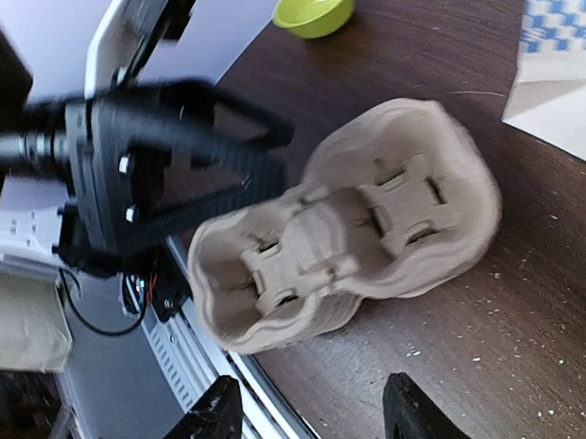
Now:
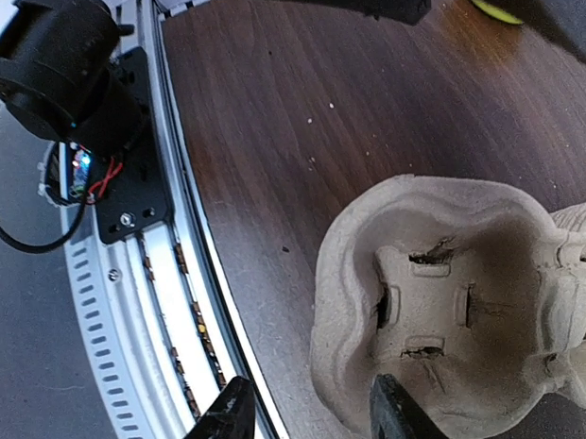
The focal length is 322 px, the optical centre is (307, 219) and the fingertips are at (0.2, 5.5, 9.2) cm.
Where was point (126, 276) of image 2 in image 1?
[179, 335]
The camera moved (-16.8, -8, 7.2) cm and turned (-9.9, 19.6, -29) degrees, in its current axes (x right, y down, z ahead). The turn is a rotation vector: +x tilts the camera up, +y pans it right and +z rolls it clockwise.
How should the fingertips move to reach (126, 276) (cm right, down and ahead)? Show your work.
Match in image 1: (179, 335)
Lens distortion: too large to triangulate
Depth: about 22.4 cm
Right of the camera: about -14.3 cm
Down from the camera: about 4.5 cm
Offset = (right, down, depth) - fingertips = (-14.3, 4.5, 22.4) - (0.2, 5.5, 9.2) = (-14.5, -1.0, 13.2) cm
Would the fingertips close on that exact spot? no
